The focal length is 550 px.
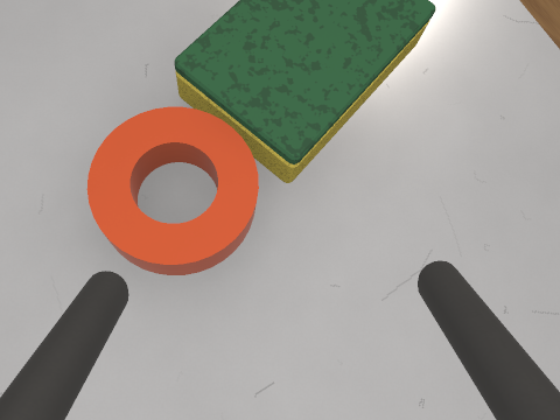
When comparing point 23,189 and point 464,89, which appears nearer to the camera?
point 23,189

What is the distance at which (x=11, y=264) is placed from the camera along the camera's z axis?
20.5cm

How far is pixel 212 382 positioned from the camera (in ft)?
0.653

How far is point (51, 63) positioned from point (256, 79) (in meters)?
0.091

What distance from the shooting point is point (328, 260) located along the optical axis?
21.8 cm

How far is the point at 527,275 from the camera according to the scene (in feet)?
0.735

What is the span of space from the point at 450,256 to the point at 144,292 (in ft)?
0.403

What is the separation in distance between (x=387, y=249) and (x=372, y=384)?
0.053m

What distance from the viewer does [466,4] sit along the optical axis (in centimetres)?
26.5

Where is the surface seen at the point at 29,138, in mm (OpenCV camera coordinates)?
(-101, -29, 221)

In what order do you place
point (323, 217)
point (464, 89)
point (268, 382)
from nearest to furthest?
point (268, 382)
point (323, 217)
point (464, 89)

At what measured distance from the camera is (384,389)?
0.671ft

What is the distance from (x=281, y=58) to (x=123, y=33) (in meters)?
0.077

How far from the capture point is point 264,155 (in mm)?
217

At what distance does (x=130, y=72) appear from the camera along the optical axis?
0.235m

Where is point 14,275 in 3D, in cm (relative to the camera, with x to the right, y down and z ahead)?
(-9.9, 2.5, 20.4)

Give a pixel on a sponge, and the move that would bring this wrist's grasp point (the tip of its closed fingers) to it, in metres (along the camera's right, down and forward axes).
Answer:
(296,69), offset (0.008, -0.075, 0.066)
